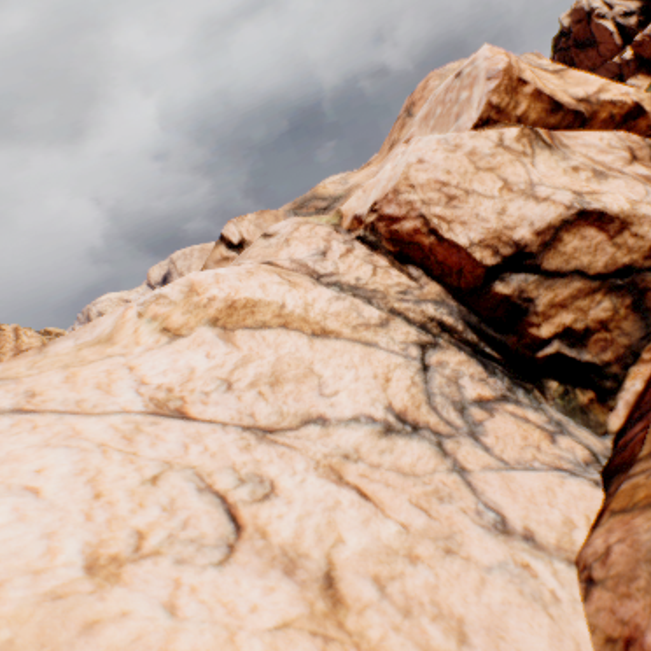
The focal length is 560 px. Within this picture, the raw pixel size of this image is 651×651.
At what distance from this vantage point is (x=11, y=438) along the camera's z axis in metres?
8.24

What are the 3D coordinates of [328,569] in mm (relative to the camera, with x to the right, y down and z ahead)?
(16, 3035, 7645)

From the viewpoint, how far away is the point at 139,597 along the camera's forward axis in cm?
622

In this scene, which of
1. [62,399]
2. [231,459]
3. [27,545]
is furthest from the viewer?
[62,399]

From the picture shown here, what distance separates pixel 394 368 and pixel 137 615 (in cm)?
816

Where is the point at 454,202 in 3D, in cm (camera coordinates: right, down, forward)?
(346, -340, 1490)

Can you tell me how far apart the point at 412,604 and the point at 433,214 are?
1010 cm

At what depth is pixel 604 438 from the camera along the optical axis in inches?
549

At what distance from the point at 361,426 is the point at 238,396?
94.9 inches

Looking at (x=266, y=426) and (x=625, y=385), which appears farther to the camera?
(x=625, y=385)

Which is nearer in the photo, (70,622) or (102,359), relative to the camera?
(70,622)

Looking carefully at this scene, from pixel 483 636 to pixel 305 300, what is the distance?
26.6 feet

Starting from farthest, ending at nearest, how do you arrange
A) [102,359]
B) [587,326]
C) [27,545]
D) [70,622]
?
[587,326] → [102,359] → [27,545] → [70,622]

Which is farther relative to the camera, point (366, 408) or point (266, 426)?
point (366, 408)

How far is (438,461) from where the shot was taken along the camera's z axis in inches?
432

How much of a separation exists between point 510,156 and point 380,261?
15.1ft

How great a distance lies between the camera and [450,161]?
15491 millimetres

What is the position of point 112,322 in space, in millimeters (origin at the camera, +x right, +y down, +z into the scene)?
(-4664, -120, 12218)

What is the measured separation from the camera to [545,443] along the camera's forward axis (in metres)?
12.4

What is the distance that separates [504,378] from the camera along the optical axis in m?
14.5

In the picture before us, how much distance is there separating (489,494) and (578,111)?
46.1 ft

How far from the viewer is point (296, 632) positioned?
632 cm

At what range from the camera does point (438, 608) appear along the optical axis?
747cm
